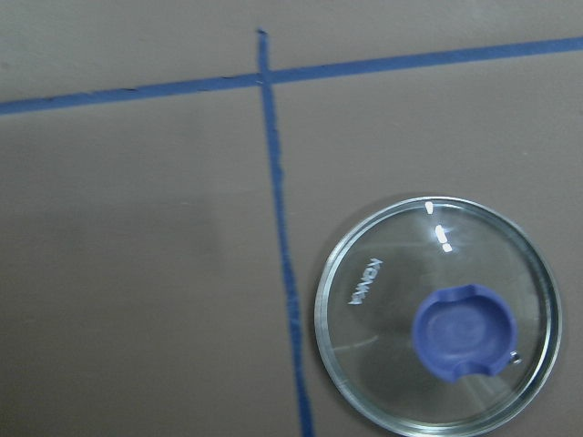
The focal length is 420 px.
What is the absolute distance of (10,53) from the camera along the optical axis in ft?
1.05

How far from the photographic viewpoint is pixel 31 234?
0.32 meters

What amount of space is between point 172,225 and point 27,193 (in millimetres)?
113

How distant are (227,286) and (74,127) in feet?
0.55

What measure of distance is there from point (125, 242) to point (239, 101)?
0.14m

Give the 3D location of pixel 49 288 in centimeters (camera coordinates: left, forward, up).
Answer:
(18.1, 31.7, -5.0)

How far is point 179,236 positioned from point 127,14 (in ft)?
0.57

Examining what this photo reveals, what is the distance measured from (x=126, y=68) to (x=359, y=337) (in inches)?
10.47

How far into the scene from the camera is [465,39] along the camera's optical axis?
0.32 m

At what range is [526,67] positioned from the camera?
31.5cm

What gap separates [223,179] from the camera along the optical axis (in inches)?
12.47

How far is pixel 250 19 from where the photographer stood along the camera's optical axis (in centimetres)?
31.9

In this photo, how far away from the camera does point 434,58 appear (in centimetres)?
31.6

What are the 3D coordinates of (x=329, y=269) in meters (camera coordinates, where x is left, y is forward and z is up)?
(-0.027, 0.311, -0.035)

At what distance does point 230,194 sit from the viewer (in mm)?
316

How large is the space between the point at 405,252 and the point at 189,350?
6.92 inches

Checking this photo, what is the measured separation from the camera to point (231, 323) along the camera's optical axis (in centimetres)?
31.4

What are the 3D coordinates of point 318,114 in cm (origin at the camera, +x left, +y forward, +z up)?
(-2.0, 31.7, 8.0)
